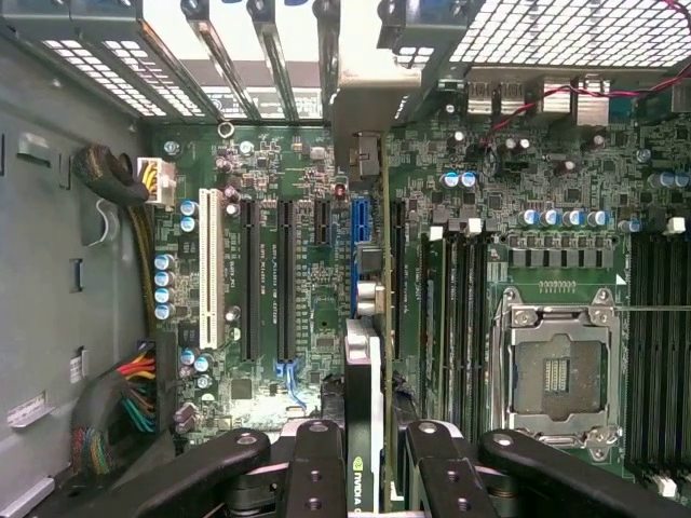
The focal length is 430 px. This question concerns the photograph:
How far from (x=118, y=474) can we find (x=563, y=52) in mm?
265

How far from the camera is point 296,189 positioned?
0.240m

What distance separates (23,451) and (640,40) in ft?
0.954

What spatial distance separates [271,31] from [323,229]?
11.0 centimetres

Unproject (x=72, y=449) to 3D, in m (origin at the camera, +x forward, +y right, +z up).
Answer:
(0.172, -0.111, -0.076)

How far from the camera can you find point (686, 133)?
0.247m

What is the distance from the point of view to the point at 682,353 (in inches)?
9.77

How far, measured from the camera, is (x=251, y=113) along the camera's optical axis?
224mm

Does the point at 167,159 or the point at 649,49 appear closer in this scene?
the point at 649,49

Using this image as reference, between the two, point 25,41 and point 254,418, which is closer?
point 25,41

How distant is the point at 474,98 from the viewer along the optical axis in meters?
0.225

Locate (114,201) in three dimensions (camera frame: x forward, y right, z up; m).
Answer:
(0.182, -0.099, 0.027)

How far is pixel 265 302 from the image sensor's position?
0.790ft

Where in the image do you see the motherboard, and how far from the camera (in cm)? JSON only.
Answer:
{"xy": [258, 390], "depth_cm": 24.2}

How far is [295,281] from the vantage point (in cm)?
24.0

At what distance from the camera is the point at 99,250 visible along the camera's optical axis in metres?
0.197

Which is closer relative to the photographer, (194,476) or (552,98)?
(194,476)

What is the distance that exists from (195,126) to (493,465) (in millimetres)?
220
